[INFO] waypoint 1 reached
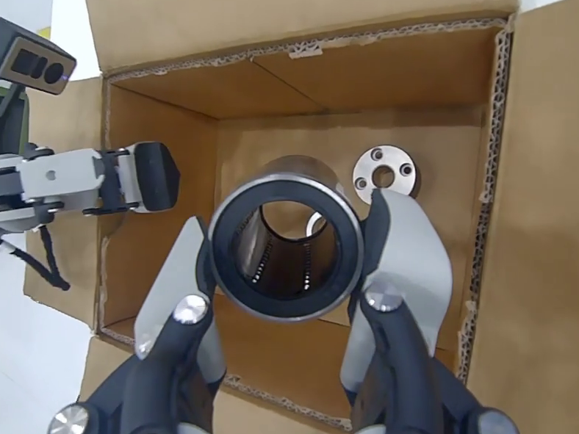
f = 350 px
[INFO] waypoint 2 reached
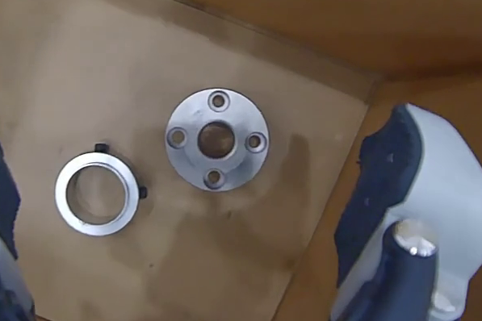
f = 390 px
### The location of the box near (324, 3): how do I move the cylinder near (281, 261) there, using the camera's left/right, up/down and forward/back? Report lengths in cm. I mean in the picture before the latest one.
right by 2.2 cm, up by 13.8 cm, forward by 5.0 cm

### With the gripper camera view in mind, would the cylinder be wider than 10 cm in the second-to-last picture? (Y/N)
N

